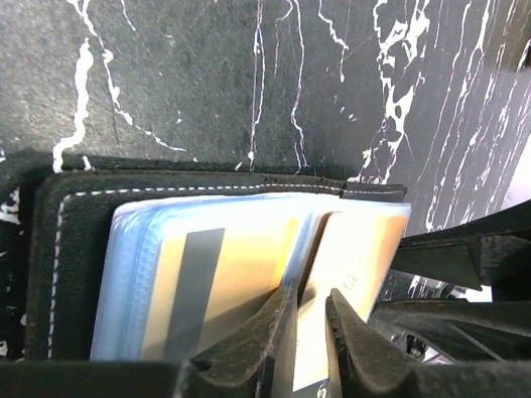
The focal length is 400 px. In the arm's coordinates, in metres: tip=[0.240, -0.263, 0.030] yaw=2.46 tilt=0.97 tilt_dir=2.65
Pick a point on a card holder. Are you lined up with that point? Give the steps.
Card holder: pixel (75, 206)
Spot straight below the gripper: (306, 292)
Gap right in the picture ≈ -0.056 m
Gap up in the picture ≈ 0.068 m
Picture right, in the arm's axes = (cos(yaw), sin(yaw)) = (cos(2.46), sin(2.46)) = (-0.777, 0.630)
Picture up, in the arm's axes = (-sin(yaw), cos(yaw)) = (-0.630, -0.777)
Move = gap right × picture right + gap up × picture up = -0.056 × (-0.777, 0.630) + 0.068 × (-0.630, -0.777) = (0.001, -0.088) m
New position = tip + move = (0.240, -0.263) + (0.001, -0.088) = (0.241, -0.351) m
Length of the move = √(0.001² + (-0.088)²) = 0.088 m
Lined up (within 0.02 m)? 0.088 ≥ 0.02, so no
